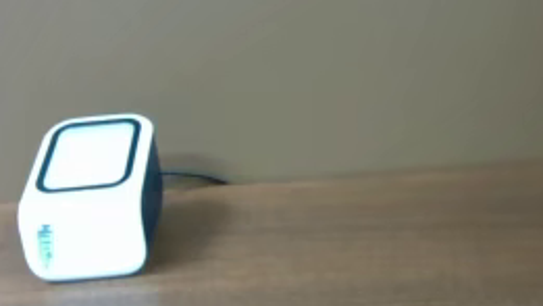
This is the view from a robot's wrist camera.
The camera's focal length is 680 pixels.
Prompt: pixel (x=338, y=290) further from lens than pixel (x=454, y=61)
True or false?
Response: false

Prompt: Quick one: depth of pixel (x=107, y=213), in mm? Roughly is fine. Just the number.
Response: 499

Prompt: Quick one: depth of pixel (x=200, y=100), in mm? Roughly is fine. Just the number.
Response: 628

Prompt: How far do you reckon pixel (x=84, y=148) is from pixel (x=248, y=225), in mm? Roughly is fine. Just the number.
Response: 144

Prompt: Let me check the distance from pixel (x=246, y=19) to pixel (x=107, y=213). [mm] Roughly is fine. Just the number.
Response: 209

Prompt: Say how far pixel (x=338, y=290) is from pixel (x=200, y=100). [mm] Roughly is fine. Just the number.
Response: 244

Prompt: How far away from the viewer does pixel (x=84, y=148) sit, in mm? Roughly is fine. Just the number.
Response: 555

